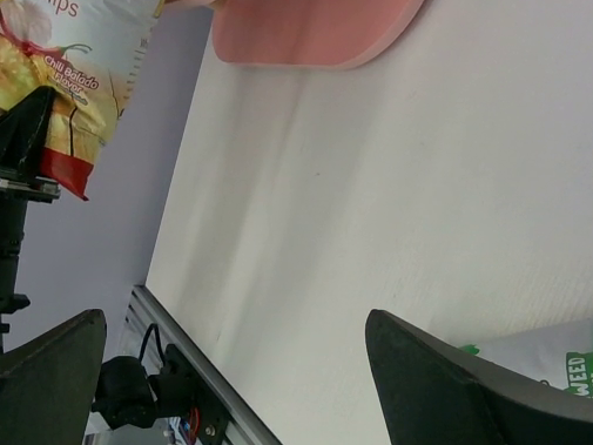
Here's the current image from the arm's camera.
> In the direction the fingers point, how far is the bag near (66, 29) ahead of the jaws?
293 millimeters forward.
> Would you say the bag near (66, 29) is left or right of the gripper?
I'd say left.
